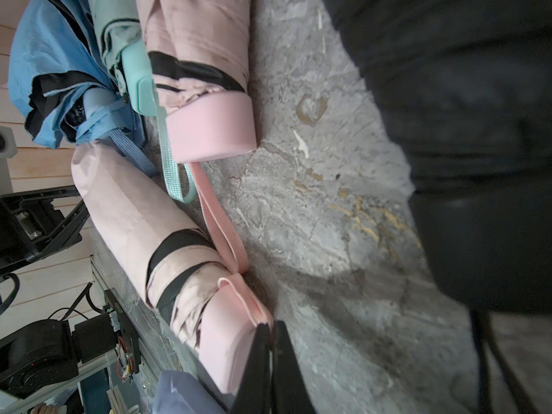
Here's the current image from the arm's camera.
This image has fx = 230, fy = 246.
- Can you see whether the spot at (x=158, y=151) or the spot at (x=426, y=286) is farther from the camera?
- The spot at (x=158, y=151)
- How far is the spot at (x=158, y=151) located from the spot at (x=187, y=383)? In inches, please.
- 7.6 inches
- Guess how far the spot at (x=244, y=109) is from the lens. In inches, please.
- 4.0 inches
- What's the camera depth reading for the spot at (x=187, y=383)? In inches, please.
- 8.0 inches
